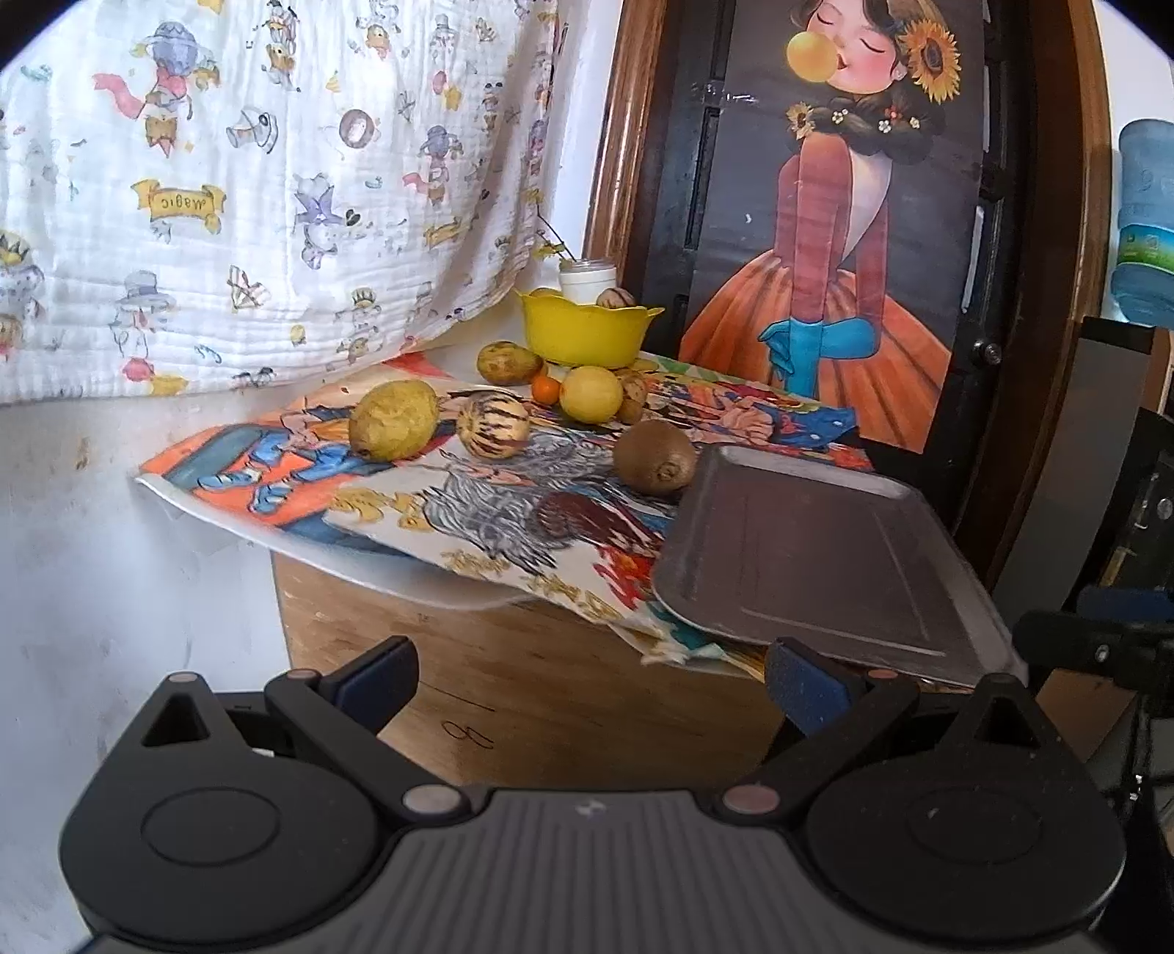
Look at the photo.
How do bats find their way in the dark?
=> Many bats make high-pitched sounds and listen for the echoes.
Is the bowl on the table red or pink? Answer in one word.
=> Yellow
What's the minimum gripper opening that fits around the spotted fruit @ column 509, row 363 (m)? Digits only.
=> 0.052
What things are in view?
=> Fruits, a bowl, a tray, a jar, a curtain-like cloth, a poster, a door and a water bottle.
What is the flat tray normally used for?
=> It is normally used for carrying or serving food and other items.
